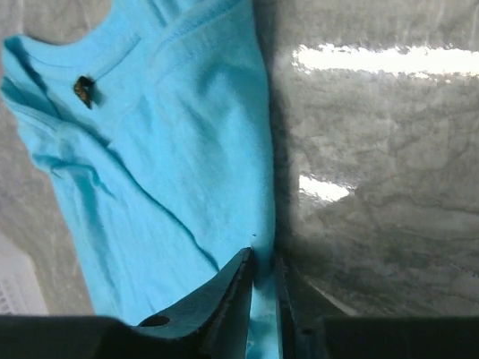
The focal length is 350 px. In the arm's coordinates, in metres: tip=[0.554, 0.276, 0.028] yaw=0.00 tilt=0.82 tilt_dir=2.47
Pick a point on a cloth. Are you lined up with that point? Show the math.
Cloth: pixel (159, 170)
Going straight down, the gripper lands at: (263, 256)
Gap right in the picture ≈ -0.068 m
Gap up in the picture ≈ 0.026 m
Picture right, in the arm's axes = (cos(yaw), sin(yaw)) = (cos(0.00), sin(0.00)) = (1.000, 0.000)
Picture up, in the arm's axes = (-sin(yaw), cos(yaw)) = (0.000, 1.000)
Move = gap right * picture right + gap up * picture up = -0.068 * (1.000, 0.000) + 0.026 * (0.000, 1.000) = (-0.068, 0.026) m
Target = tip + move = (0.554, 0.276) + (-0.068, 0.026) = (0.486, 0.302) m
Distance to move = sqrt((-0.068)^2 + 0.026^2) = 0.073 m
Lined up (within 0.02 m)? 0.073 >= 0.02, so no
